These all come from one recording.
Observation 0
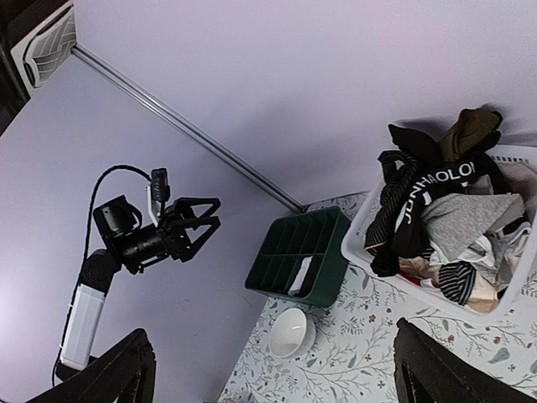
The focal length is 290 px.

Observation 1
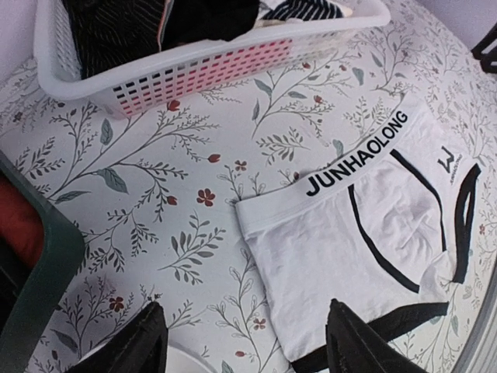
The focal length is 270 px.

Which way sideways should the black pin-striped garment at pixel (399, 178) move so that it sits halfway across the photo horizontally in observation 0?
left
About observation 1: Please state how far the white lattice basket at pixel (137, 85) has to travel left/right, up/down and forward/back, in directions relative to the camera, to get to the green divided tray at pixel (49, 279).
5 cm to the left, 14 cm down and 4 cm back
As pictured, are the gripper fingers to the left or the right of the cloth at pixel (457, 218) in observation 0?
left
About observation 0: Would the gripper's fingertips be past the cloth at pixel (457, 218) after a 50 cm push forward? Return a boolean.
true
